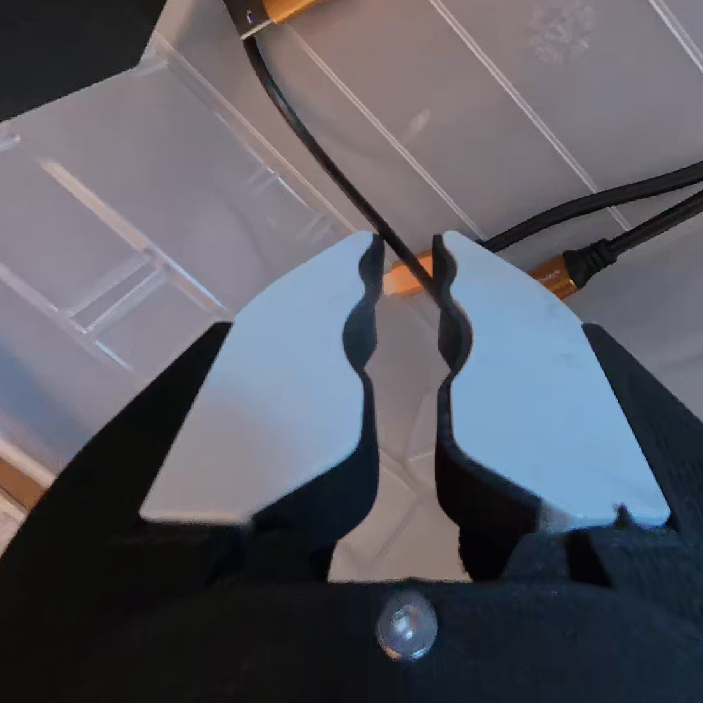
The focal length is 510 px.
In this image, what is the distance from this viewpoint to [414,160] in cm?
13.9

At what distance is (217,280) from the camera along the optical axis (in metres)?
0.148

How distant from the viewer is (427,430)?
16.8 centimetres

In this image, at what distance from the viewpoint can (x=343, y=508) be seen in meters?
0.078

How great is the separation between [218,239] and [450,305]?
0.262 feet

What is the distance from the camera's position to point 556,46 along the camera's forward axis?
103 millimetres

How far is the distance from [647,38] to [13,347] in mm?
150

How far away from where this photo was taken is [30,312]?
0.397 feet

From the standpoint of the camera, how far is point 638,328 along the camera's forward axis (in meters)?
0.147

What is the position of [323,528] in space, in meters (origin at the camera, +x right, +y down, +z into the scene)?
(-0.003, 0.024, 0.078)

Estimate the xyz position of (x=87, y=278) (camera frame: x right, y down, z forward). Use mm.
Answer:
(-62, -19, 130)

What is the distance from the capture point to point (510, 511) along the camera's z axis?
69 millimetres

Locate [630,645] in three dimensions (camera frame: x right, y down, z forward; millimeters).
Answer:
(27, 27, 51)

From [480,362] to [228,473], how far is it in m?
0.042

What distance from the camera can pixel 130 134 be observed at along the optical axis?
0.145 meters
